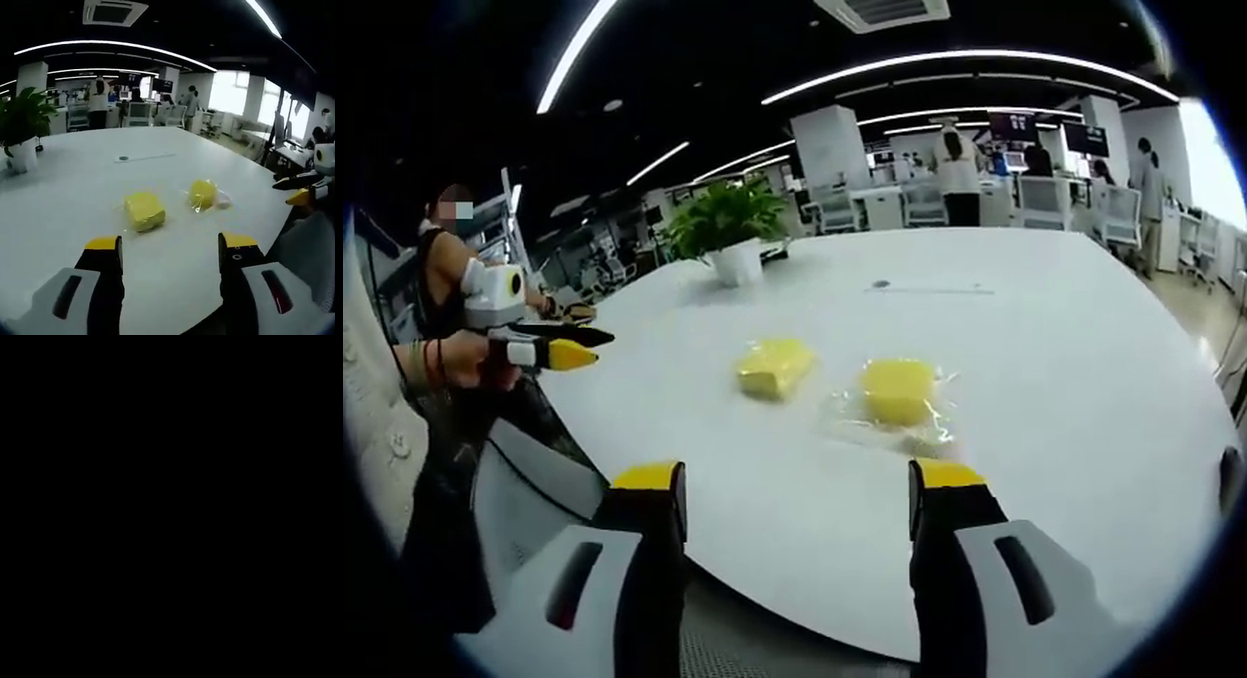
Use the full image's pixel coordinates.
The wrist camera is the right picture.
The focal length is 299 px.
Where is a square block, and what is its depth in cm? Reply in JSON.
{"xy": [775, 367], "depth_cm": 37.8}
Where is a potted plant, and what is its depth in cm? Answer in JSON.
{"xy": [732, 226], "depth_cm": 78.3}
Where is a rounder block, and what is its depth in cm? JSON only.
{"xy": [900, 390], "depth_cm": 28.6}
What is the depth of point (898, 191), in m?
2.808
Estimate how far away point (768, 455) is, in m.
0.301
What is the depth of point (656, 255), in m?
4.907
